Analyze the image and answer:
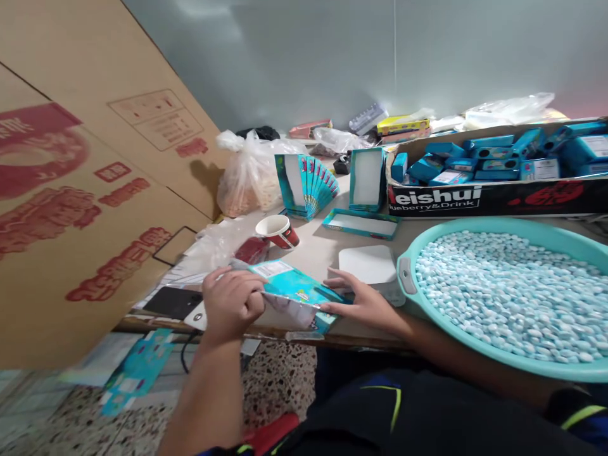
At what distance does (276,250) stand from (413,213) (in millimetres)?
416

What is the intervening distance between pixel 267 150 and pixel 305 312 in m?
0.70

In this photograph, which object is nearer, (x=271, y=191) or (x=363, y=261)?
(x=363, y=261)

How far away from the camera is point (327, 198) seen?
2.254ft

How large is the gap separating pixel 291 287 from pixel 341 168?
65.6 cm

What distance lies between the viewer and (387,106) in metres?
0.81

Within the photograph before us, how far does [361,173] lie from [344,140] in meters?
0.40

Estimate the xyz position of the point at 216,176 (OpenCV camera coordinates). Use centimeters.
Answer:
(-33.2, -26.8, 85.4)

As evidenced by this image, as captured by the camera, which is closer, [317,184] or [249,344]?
[317,184]

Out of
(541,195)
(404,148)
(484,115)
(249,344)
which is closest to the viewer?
(541,195)

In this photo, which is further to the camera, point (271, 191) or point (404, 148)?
point (271, 191)

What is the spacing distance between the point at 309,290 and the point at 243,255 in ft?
0.82

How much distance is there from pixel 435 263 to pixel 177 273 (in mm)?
721

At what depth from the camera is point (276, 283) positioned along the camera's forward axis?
0.39 metres

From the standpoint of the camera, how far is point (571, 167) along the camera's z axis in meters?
0.40

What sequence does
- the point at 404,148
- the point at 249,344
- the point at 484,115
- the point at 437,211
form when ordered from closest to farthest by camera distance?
the point at 437,211, the point at 404,148, the point at 484,115, the point at 249,344

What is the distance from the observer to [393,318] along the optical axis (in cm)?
29.4

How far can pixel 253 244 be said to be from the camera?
58.6 centimetres

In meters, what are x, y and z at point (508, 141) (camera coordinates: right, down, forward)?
(0.541, -0.307, 0.450)

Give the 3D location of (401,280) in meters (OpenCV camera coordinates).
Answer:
(0.165, 0.117, 0.319)

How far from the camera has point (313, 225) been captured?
64.8cm

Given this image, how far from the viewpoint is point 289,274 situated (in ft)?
1.40

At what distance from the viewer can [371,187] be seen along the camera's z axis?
1.863 ft
